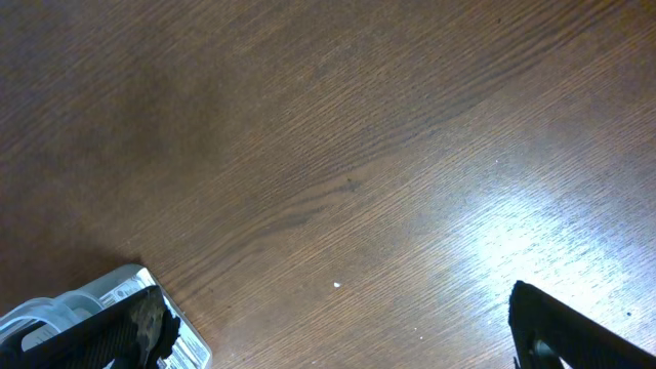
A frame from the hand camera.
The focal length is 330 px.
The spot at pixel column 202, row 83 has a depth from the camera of 0.256 m.
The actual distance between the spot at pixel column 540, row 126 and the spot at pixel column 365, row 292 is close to 0.192 m.
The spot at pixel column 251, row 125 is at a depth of 0.259 m.
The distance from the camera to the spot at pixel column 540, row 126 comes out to 0.258 m.
